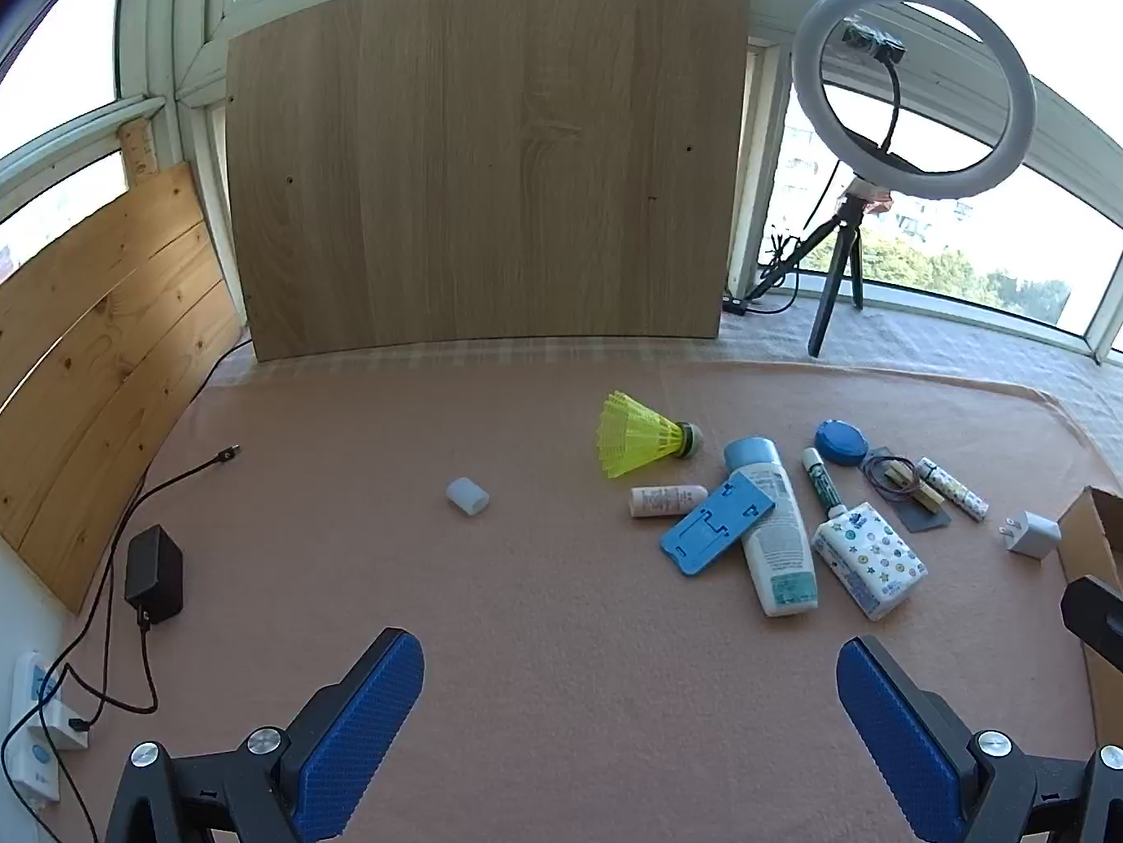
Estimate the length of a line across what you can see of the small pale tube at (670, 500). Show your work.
Physical size ≈ 5.4 cm
Opposite edges: (629, 502), (705, 499)
Apparent size = √((705 − 629)² + (502 − 499)²) = 76 px
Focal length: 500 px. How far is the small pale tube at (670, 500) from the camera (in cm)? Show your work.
Depth = focal length × physical size ÷ apparent size = 500 × 5.4 ÷ 76 = 35.5 cm
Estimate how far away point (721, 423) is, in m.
0.437
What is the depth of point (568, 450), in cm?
40.1
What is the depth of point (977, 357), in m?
0.603
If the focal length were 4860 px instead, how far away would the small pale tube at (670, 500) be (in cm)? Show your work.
Depth = focal length × physical size ÷ apparent size = 4860 × 5.4 ÷ 76 = 345.3 cm
